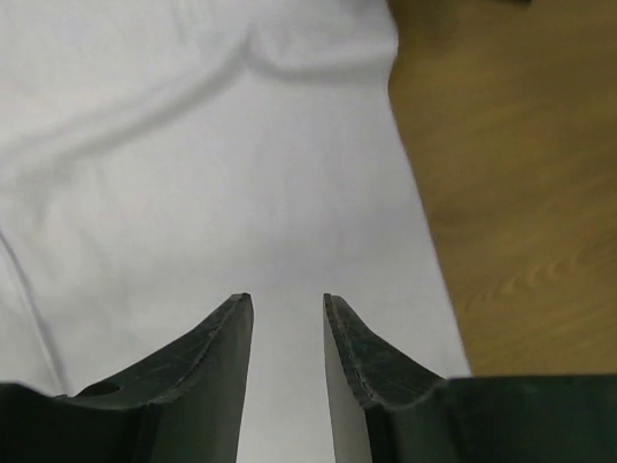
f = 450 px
The surface at <524, 249> lies at roughly 35 cm from the camera.
The surface at <454, 208> lies at roughly 33 cm from the camera.
The surface at <298, 166> lies at roughly 30 cm from the camera.
The surface at <283, 10> lies at roughly 31 cm from the camera.
